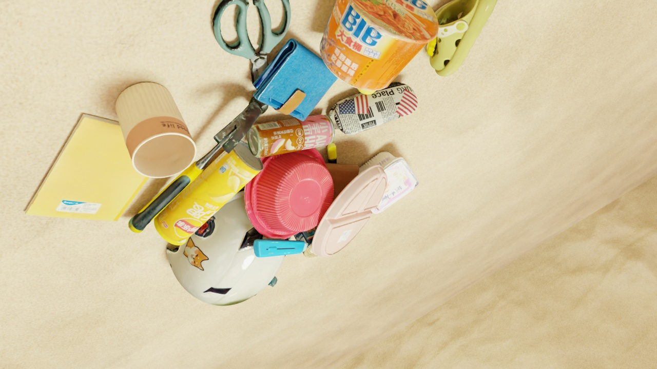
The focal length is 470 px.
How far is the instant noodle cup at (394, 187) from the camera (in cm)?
110.4
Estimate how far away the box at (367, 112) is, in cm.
85.4
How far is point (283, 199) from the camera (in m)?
0.846
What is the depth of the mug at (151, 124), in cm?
64.8
